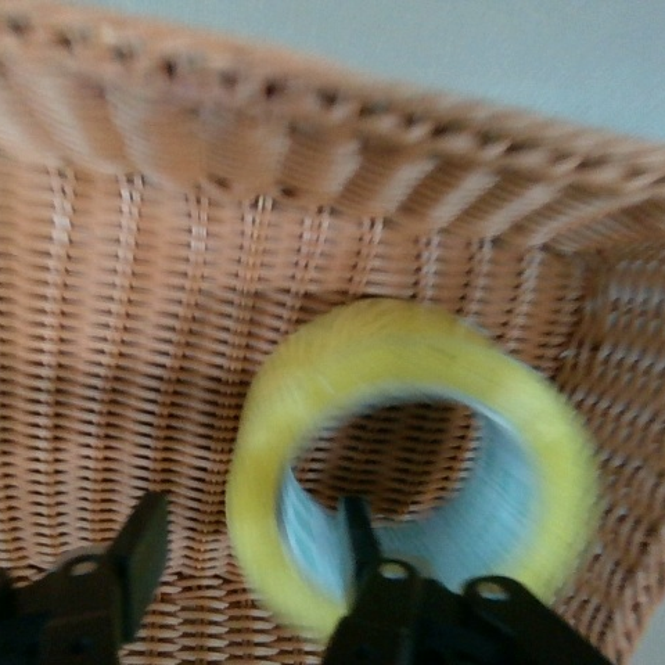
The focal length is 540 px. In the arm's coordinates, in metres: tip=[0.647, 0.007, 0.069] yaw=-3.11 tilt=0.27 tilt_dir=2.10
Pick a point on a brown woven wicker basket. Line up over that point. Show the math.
Brown woven wicker basket: at (99, 207)
Going straight down, the gripper lands at: (252, 532)
Error right in the image ≈ -0.045 m
Error up in the image ≈ 0.096 m
Image right, in the arm's axes = (cos(yaw), sin(yaw)) = (cos(-3.11), sin(-3.11)) = (-1.000, -0.032)
Image up, in the arm's axes = (-sin(yaw), cos(yaw)) = (0.032, -1.000)
Move = error right × image right + error up × image up = -0.045 × (-1.000, -0.032) + 0.096 × (0.032, -1.000) = (0.048, -0.095) m
New position = tip + move = (0.647, 0.007) + (0.048, -0.095) = (0.695, -0.088) m
Distance to move = √(0.048² + (-0.095)²) = 0.106 m
Already lined up (within 0.02 m)? 0.106 ≥ 0.02, so no
